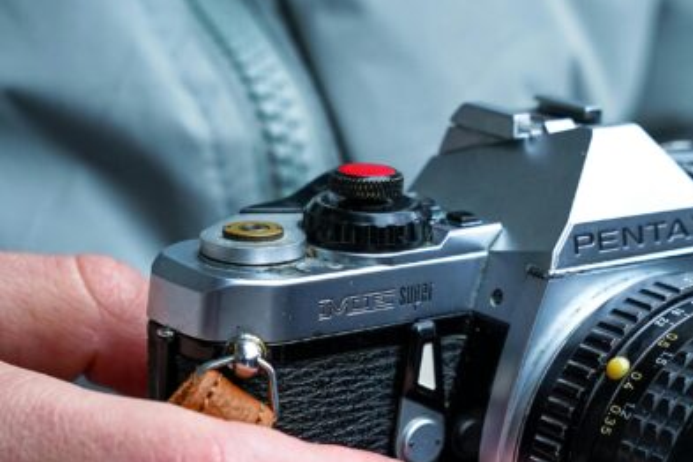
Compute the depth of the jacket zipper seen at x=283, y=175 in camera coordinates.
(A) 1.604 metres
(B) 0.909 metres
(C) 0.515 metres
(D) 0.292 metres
C
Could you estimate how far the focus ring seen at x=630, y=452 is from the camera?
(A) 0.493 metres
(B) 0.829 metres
A
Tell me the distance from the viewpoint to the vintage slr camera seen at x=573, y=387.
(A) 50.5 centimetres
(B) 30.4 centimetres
A
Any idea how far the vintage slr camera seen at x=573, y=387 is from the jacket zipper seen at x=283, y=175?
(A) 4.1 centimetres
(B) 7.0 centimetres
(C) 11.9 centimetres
B
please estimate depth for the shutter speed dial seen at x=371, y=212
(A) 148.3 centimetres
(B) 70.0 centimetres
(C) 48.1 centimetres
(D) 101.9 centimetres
C
